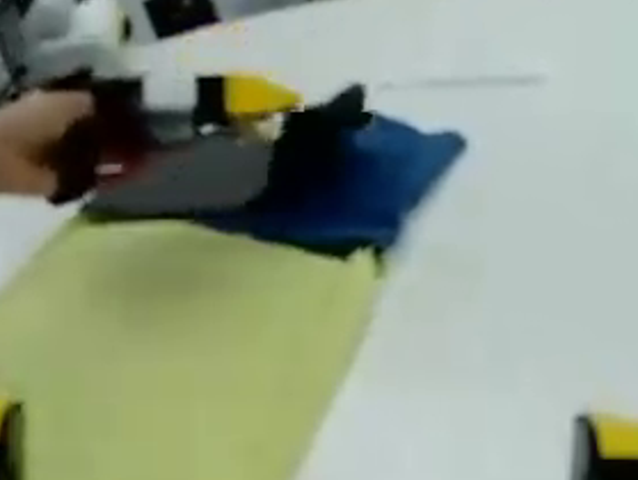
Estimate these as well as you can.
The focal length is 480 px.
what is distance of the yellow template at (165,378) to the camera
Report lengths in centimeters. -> Estimated at 25.7 centimeters.
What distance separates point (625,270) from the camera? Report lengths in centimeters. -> It's roughly 22.2 centimeters from the lens.
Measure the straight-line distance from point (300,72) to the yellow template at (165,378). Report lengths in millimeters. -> Just about 518 millimeters.
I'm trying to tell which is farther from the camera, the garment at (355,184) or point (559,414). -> The garment at (355,184) is deeper.
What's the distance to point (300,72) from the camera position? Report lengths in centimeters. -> Roughly 65.9 centimeters.
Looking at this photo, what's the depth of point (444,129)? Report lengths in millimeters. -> Roughly 401 millimeters from the viewpoint.
